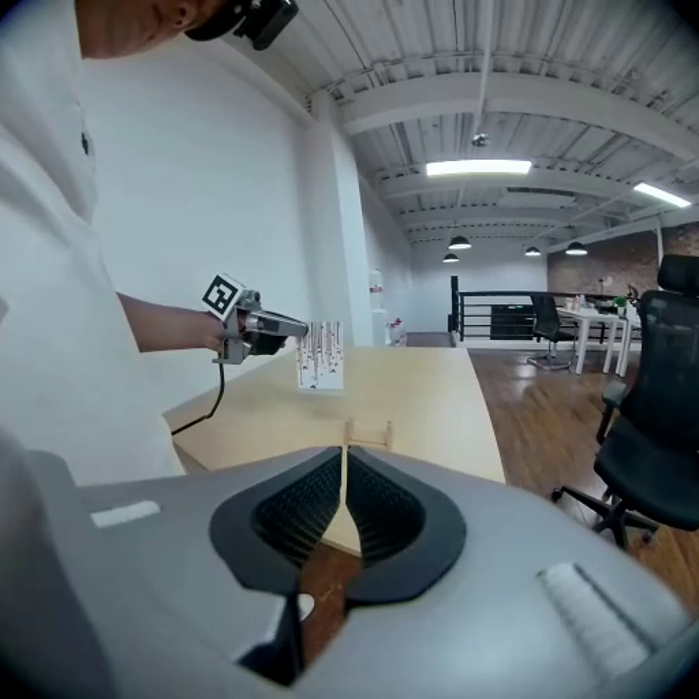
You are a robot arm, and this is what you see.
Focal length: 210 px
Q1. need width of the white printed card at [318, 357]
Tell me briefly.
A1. Approximately 8.5 cm.

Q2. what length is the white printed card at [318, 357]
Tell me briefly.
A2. Approximately 13.1 cm.

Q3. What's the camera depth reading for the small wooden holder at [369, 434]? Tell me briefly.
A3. The small wooden holder at [369, 434] sits about 43.1 cm away.

